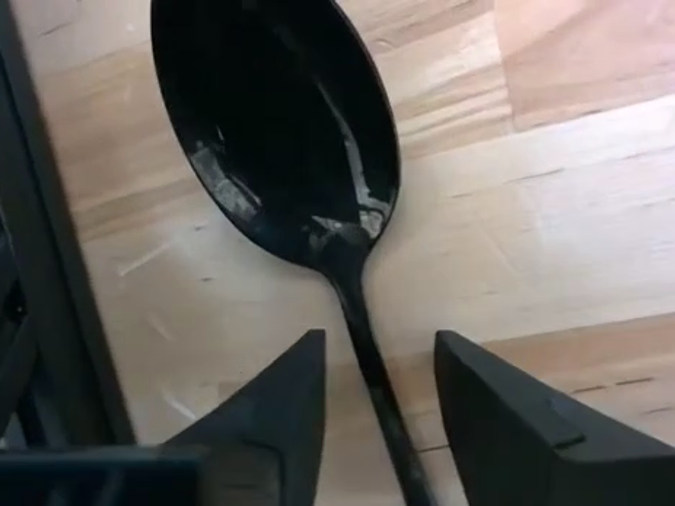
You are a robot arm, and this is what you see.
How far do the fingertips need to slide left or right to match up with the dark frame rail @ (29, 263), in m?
0.087 metres to the left, roughly.
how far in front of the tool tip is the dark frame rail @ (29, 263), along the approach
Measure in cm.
1.2 centimetres in the pointing direction.
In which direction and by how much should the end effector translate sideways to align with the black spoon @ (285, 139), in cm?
Looks like 2.1 centimetres to the left.
